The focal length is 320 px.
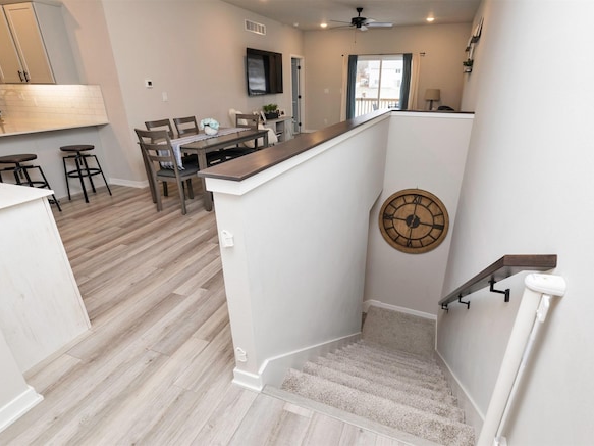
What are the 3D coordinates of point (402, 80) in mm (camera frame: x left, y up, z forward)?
(-2788, 3758, 8550)

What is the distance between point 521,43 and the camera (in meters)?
1.80

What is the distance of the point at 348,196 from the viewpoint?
281 cm

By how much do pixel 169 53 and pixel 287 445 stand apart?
5.32 m

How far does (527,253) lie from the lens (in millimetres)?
1328

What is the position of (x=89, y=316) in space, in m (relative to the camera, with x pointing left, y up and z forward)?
(1.36, -0.61, 2.08)

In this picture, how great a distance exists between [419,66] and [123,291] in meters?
8.68

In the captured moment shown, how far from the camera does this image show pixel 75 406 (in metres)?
1.48

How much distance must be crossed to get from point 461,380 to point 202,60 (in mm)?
5803

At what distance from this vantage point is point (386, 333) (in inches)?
187

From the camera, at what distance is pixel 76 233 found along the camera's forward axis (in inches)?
130

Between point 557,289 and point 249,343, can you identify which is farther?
point 249,343

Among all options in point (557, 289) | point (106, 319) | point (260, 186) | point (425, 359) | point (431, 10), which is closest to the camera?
point (557, 289)

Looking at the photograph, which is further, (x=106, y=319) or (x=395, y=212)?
(x=395, y=212)

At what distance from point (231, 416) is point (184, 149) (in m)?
3.10

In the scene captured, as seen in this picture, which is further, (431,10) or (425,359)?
(431,10)

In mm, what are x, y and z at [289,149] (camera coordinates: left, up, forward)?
(36, 369, 1623)

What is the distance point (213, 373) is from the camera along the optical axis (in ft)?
5.51

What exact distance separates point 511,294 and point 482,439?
58 cm

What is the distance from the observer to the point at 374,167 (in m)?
3.76

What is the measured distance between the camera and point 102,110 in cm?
451

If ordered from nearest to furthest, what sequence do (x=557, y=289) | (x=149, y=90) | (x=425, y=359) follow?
(x=557, y=289) < (x=425, y=359) < (x=149, y=90)

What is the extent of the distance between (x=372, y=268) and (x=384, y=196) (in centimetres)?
124
